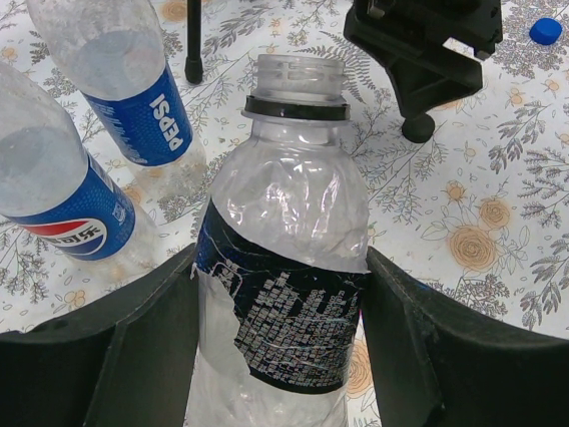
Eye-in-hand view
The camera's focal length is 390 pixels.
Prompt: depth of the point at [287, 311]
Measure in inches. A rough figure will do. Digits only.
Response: 4

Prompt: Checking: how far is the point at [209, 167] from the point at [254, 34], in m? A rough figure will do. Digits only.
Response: 0.18

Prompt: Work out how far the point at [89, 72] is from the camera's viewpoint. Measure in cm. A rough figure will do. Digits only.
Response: 21

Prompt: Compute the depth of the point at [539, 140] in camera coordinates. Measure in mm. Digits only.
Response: 380

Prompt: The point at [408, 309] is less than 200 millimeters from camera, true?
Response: yes

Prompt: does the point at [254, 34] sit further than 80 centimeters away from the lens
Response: no

